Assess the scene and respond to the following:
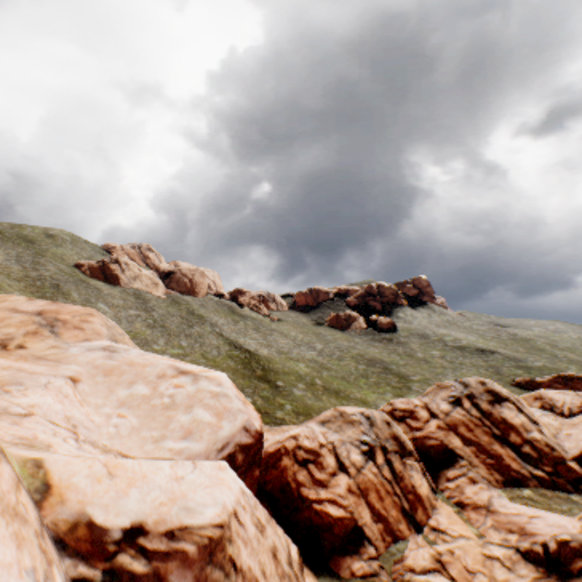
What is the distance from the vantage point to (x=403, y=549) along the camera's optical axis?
37428mm

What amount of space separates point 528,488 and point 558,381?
32.5m

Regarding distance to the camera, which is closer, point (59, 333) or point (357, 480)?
point (59, 333)

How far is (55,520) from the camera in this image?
973 cm

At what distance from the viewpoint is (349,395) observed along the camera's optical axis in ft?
215

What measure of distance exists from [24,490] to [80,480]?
1643mm

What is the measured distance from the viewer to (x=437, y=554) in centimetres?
3515

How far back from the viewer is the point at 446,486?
151ft

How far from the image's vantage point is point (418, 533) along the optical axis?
39513mm

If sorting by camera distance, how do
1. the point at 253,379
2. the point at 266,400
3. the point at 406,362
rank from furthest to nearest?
1. the point at 406,362
2. the point at 253,379
3. the point at 266,400

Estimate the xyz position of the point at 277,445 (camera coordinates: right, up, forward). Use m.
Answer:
(-1.34, -10.28, 37.19)

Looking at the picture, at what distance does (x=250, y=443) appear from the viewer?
18.3 meters

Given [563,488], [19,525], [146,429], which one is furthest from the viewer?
[563,488]

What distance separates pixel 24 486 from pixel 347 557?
2957 centimetres

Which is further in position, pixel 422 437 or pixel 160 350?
pixel 160 350

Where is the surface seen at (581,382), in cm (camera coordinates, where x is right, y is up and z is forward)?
(3671, -1109, 7501)

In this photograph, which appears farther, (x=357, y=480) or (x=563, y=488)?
(x=563, y=488)

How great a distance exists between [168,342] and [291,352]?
18.6 m

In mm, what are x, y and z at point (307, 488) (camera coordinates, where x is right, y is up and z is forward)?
(664, -12670, 36439)

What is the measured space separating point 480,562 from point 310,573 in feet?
35.3

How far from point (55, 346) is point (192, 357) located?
155 feet

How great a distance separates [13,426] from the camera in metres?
13.3

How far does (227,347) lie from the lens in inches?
2898
